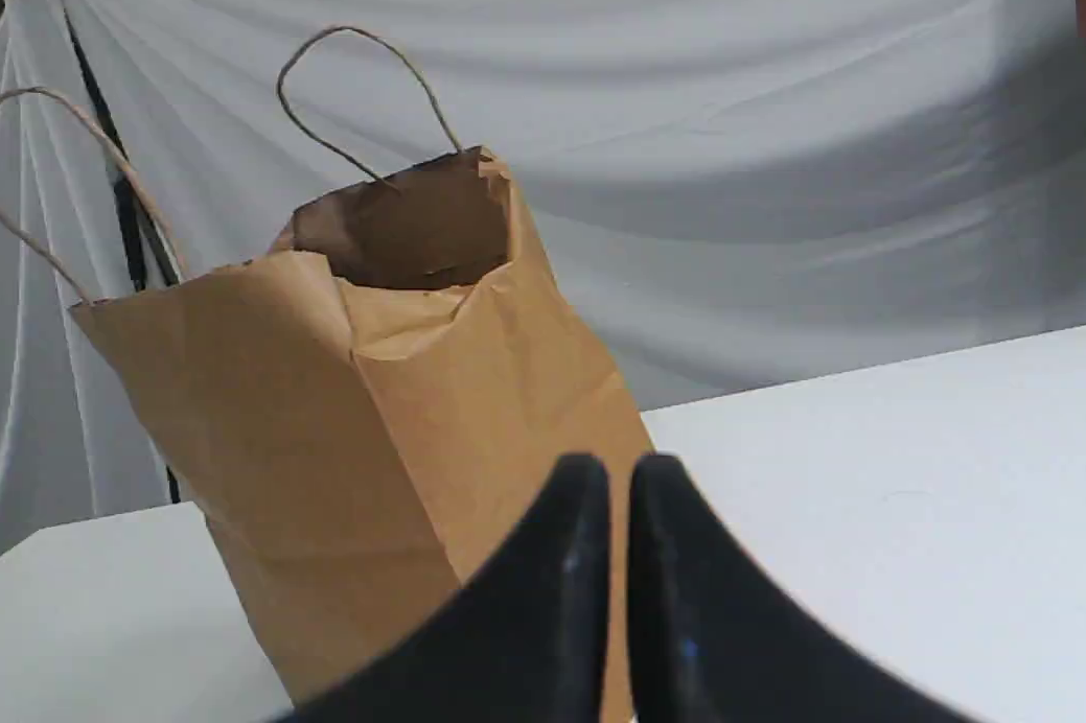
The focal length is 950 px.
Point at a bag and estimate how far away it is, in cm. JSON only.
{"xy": [368, 376], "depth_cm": 37.2}
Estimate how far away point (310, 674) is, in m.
0.490
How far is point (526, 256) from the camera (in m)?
0.442
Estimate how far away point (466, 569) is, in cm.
40.1
